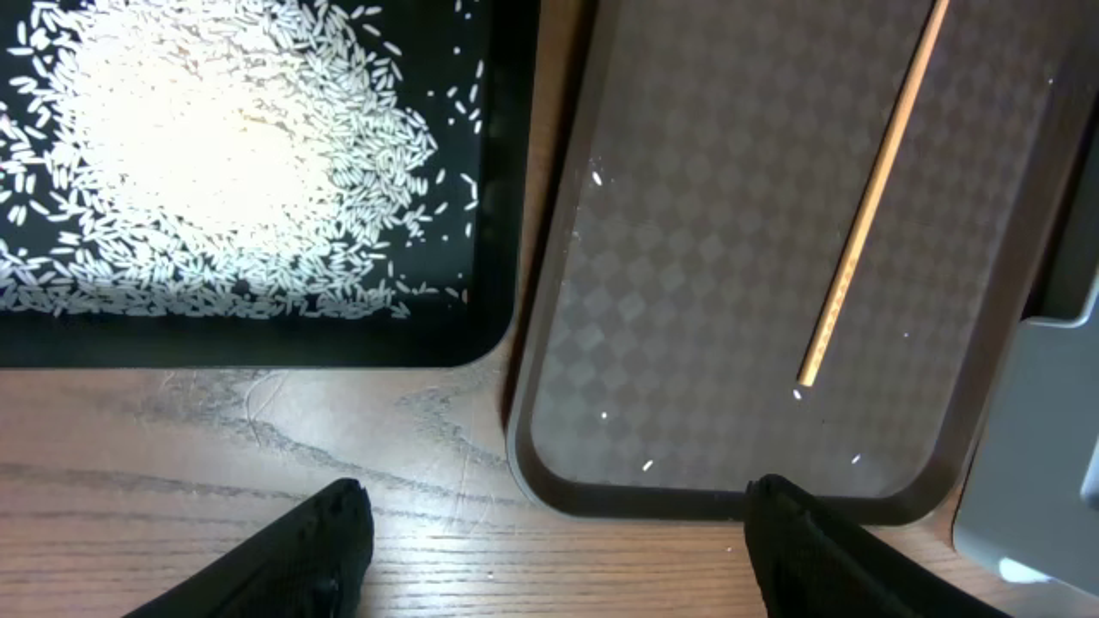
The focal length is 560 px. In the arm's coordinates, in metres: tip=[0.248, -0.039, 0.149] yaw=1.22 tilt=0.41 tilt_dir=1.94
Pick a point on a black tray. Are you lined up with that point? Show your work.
Black tray: pixel (452, 332)
Spot straight below the gripper: (442, 330)
Error right in the image ≈ 0.004 m
Error up in the image ≈ -0.003 m
Image right, in the arm's axes = (cos(yaw), sin(yaw)) = (cos(1.22), sin(1.22)) = (0.344, 0.939)
Image up, in the arm's axes = (-sin(yaw), cos(yaw)) = (-0.939, 0.344)
Move = error right * image right + error up * image up = 0.004 * (0.344, 0.939) + (-0.003) * (-0.939, 0.344) = (0.004, 0.003) m
Target = tip + move = (0.248, -0.039) + (0.004, 0.003) = (0.252, -0.036) m
Distance to move = sqrt(0.004^2 + 0.003^2) = 0.005 m
Lined up (within 0.02 m)? 0.005 < 0.02, so yes
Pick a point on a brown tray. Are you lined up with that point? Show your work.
Brown tray: pixel (739, 96)
Spot straight below the gripper: (442, 330)
Error right in the image ≈ 0.140 m
Error up in the image ≈ 0.100 m
Image right, in the arm's axes = (cos(yaw), sin(yaw)) = (cos(1.22), sin(1.22)) = (0.344, 0.939)
Image up, in the arm's axes = (-sin(yaw), cos(yaw)) = (-0.939, 0.344)
Move = error right * image right + error up * image up = 0.140 * (0.344, 0.939) + 0.100 * (-0.939, 0.344) = (-0.046, 0.166) m
Target = tip + move = (0.248, -0.039) + (-0.046, 0.166) = (0.202, 0.127) m
Distance to move = sqrt((-0.046)^2 + 0.166^2) = 0.172 m
Lined up (within 0.02 m)? 0.172 >= 0.02, so no
